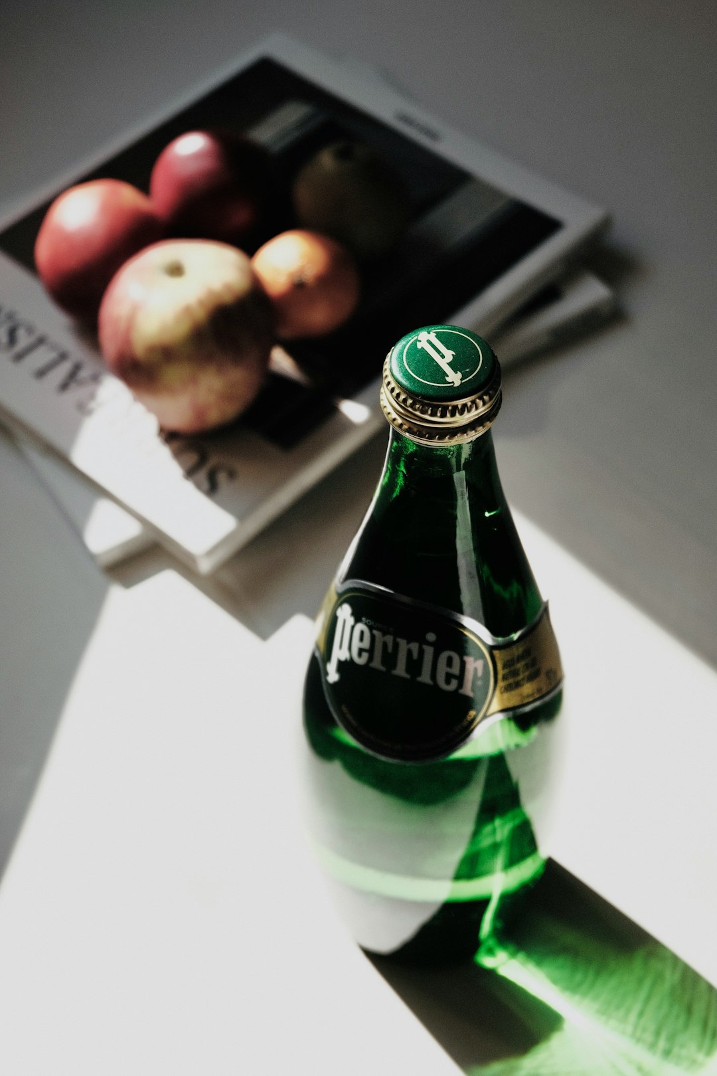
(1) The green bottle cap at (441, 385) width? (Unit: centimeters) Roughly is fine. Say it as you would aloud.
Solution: three centimetres
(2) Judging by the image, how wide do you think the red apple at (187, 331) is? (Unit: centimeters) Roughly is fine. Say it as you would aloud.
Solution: seven centimetres
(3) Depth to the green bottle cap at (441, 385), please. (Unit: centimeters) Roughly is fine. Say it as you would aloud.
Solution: thirty-five centimetres
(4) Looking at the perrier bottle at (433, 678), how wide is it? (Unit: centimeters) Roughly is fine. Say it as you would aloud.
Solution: seven centimetres
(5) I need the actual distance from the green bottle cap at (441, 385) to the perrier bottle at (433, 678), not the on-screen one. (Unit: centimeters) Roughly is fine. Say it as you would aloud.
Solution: ten centimetres
